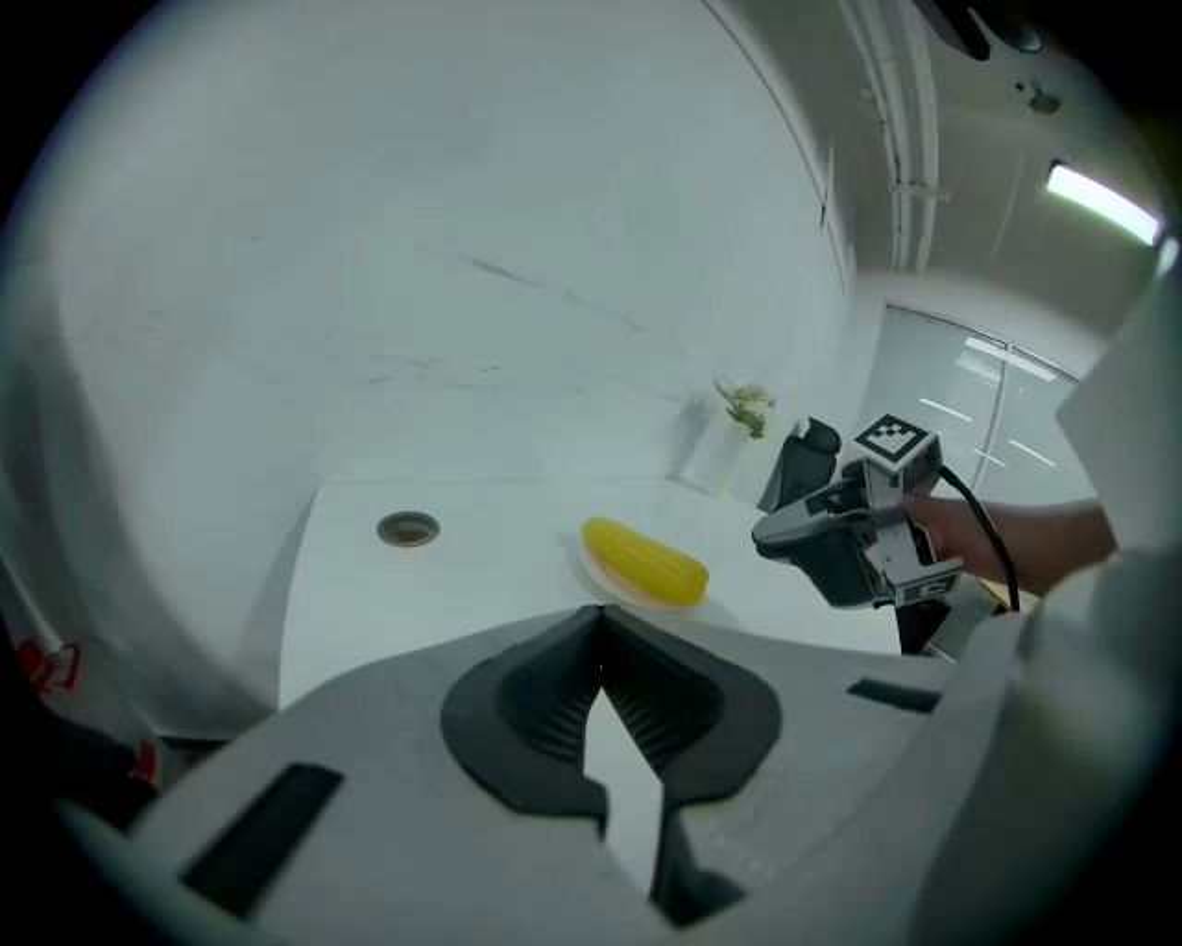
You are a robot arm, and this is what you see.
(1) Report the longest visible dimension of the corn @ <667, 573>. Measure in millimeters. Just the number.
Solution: 150
